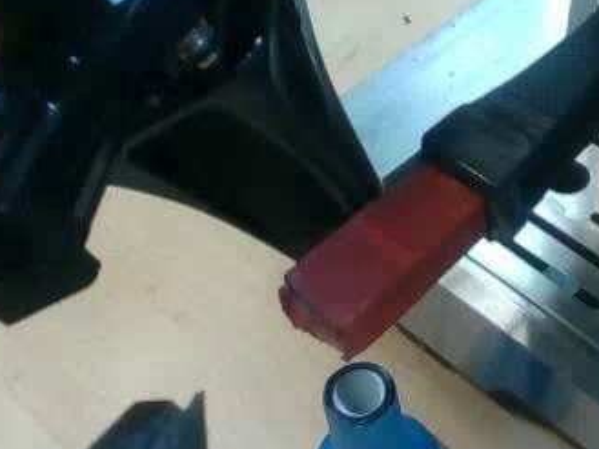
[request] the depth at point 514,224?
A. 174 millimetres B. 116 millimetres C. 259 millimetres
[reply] C
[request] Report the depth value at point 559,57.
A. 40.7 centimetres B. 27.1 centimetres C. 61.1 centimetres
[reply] B
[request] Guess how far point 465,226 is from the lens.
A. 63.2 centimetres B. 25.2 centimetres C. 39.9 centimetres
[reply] B
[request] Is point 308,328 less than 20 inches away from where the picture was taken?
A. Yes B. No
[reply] A
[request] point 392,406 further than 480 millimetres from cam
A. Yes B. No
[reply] B
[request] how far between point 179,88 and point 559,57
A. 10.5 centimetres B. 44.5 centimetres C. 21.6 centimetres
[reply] A
